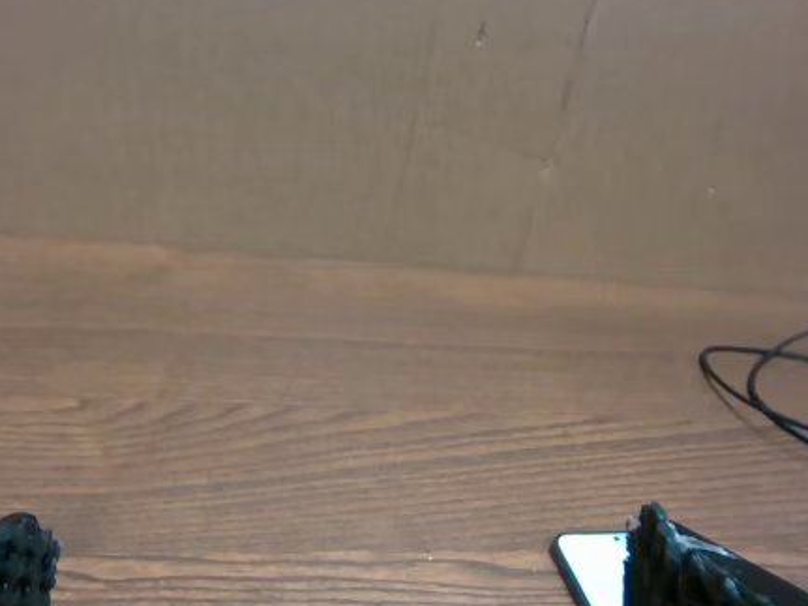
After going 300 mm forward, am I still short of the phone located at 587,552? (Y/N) N
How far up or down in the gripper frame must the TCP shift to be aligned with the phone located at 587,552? down by 175 mm
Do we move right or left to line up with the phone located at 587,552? right
